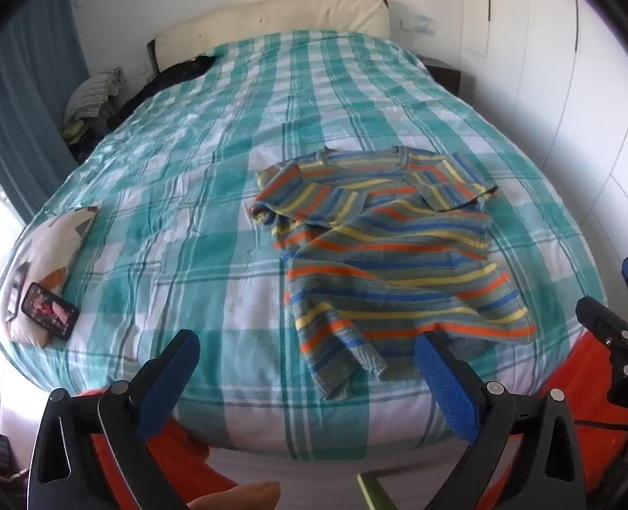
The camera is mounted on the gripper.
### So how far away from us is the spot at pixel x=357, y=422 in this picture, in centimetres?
24.7 cm

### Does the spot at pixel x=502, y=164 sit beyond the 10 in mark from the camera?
Yes

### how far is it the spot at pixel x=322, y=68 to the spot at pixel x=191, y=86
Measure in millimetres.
768 mm

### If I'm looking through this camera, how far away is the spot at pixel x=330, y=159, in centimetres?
50.4 cm

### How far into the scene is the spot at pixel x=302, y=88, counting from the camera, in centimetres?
88.1 cm

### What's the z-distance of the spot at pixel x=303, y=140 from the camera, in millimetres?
561 mm

